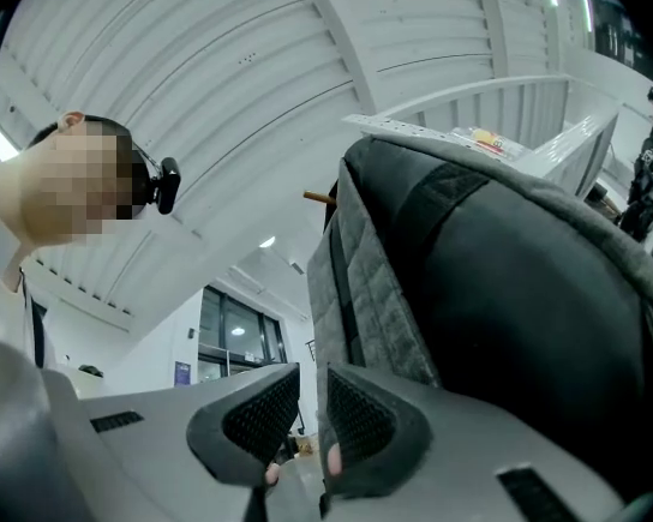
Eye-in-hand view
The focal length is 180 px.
1. So how far is pixel column 184, row 215 from pixel column 180, row 127 in cm? Number only.
67
2. Which object lies further away from the lens, pixel column 327, row 177 or pixel column 180, row 127?
pixel column 327, row 177
3. In terms of distance from the camera, does pixel column 261, row 109 exceed pixel column 184, row 215? Reply YES or NO.
NO.
4. What's the depth of pixel column 187, row 235 in this frame in cm? Number only.
134
5. Pixel column 172, row 304 is how far from the camera in cm? Number only.
176
6. What's the distance from my viewpoint to pixel column 241, row 229 in cm? Number only.
149
